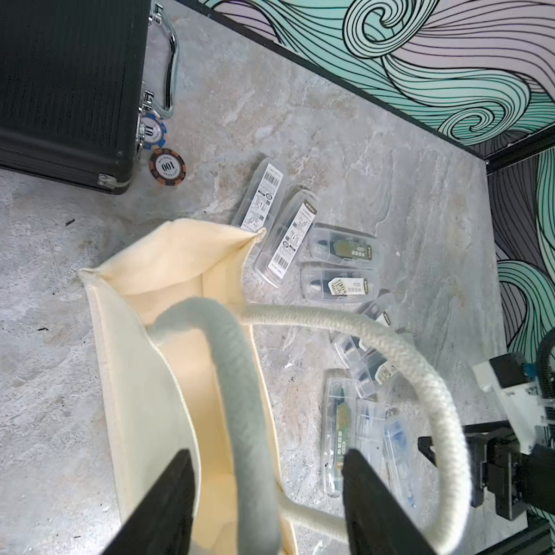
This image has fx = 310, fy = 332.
1. Should you shift left or right to be lined up with the black case at [7, 83]?
left
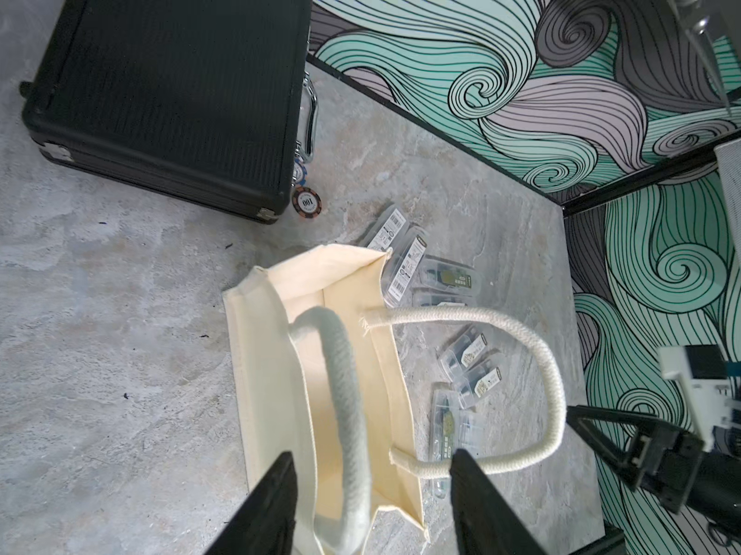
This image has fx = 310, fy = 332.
2. Should you shift left or right to be lined up with the black case at [164, 93]?
left
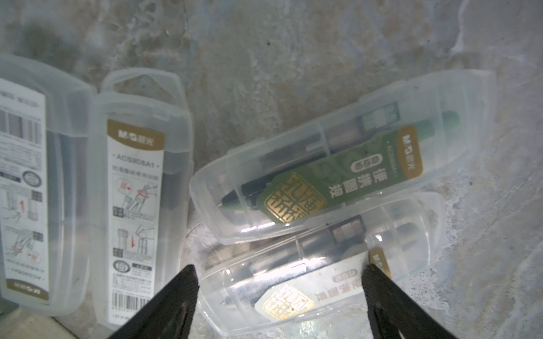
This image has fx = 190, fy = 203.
3. Should you shift left or right to be lined up with the dark green label at [381, 163]?
right
